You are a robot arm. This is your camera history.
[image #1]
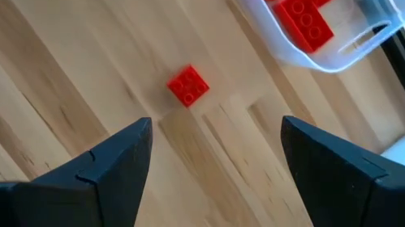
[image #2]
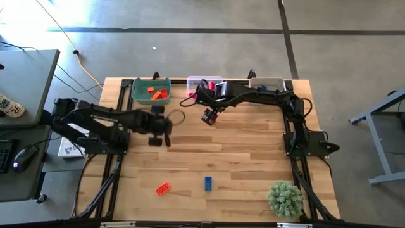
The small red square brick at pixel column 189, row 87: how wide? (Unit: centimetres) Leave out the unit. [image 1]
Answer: 3.3
